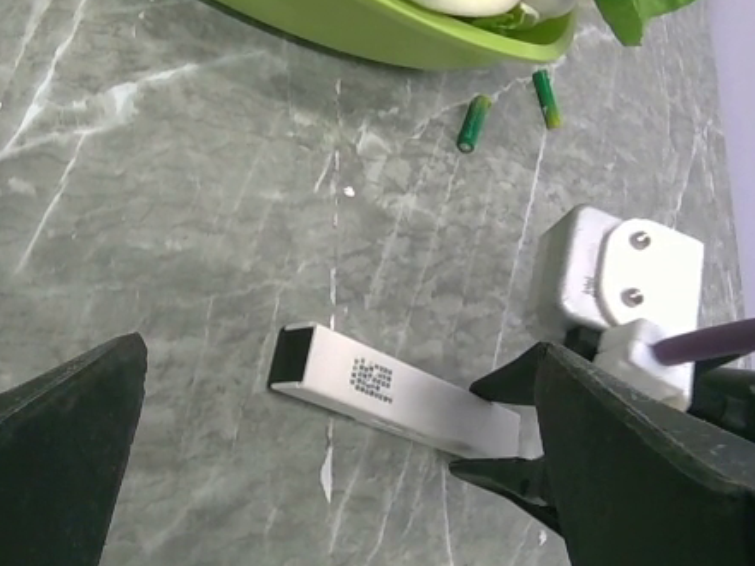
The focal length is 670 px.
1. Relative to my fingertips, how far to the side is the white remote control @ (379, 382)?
The arm's lateral step to align the jaws with the white remote control @ (379, 382) is 1.1 cm right.
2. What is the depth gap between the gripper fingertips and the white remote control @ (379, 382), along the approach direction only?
The approach depth from the fingertips to the white remote control @ (379, 382) is about 7.4 cm.
